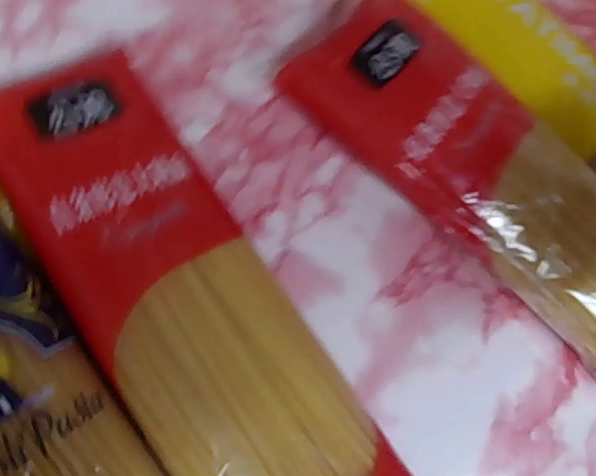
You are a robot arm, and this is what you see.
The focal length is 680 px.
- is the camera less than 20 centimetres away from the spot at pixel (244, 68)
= nope
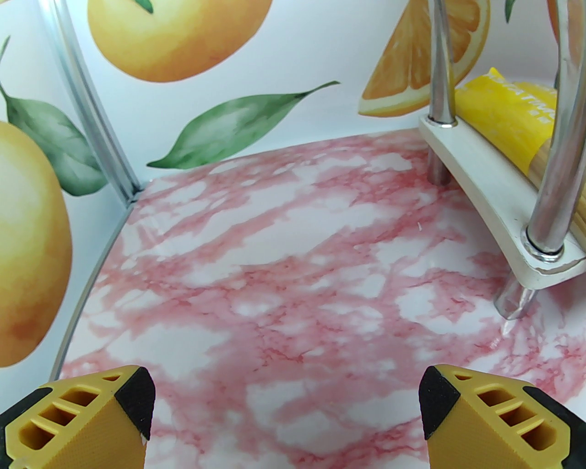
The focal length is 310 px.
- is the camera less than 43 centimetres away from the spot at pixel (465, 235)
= yep
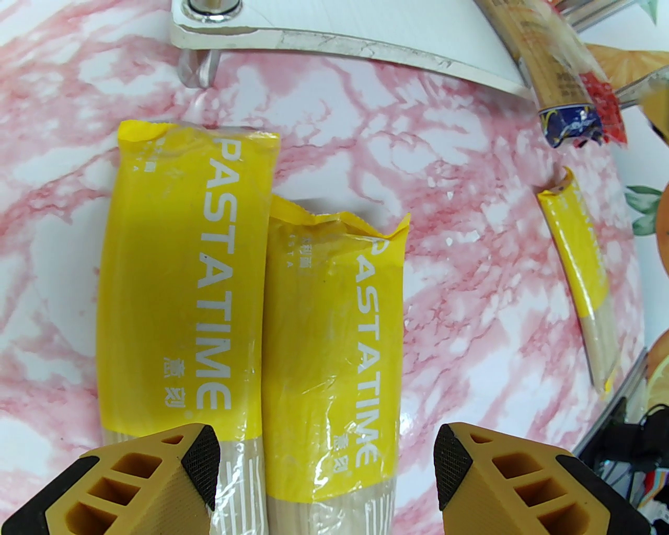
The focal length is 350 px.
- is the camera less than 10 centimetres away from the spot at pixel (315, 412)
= nope
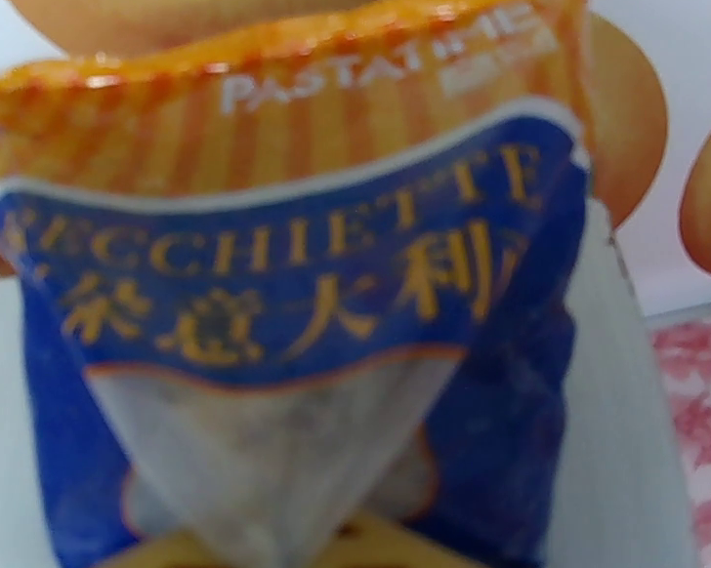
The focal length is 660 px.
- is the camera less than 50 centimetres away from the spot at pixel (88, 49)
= yep
